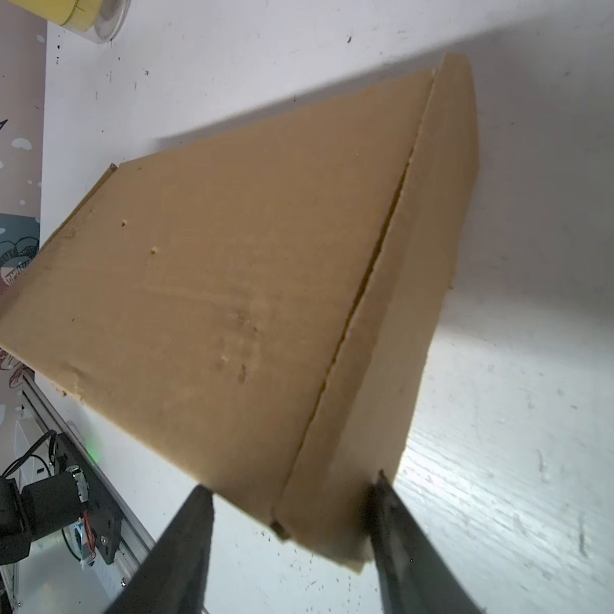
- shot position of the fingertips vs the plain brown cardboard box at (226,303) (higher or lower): Lower.
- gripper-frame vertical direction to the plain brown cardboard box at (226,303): Up.
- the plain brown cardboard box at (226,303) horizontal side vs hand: Left.
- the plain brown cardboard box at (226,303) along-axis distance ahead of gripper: 2.0 inches.
